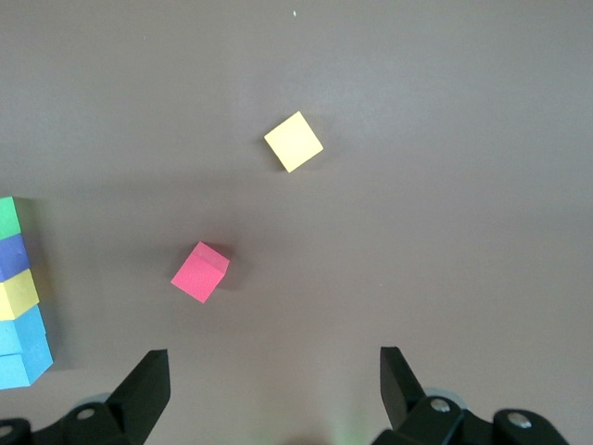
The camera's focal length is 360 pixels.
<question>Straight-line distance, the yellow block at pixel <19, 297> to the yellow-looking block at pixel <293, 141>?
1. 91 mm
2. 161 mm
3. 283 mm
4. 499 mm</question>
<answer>4</answer>
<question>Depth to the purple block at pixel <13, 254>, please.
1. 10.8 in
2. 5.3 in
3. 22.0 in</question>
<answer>3</answer>
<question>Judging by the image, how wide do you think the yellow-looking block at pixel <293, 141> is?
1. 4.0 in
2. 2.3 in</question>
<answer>2</answer>
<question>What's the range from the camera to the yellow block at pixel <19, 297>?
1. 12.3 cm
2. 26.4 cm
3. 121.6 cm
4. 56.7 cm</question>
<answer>4</answer>
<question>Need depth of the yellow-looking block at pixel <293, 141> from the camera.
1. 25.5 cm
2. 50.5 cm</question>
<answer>2</answer>
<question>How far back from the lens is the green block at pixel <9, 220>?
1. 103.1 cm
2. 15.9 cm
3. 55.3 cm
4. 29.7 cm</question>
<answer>3</answer>
